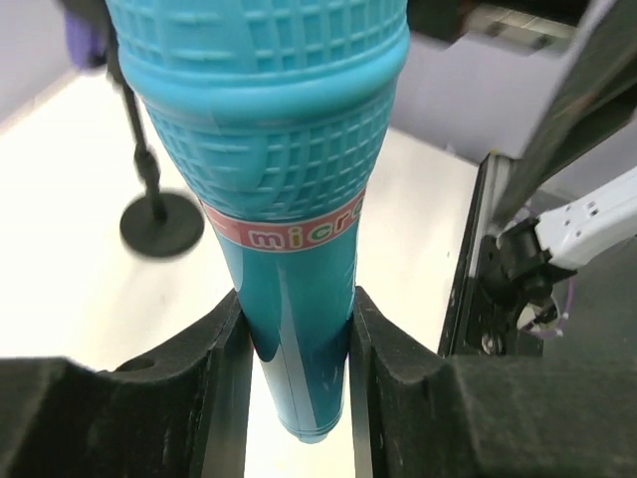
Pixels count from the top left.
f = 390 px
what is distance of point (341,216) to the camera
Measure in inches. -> 3.2 inches
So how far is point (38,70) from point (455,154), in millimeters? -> 752 millimeters
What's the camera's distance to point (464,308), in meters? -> 0.569 meters
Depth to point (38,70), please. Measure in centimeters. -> 61.5 centimeters
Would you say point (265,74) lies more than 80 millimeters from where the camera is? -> no
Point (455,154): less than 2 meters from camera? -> yes
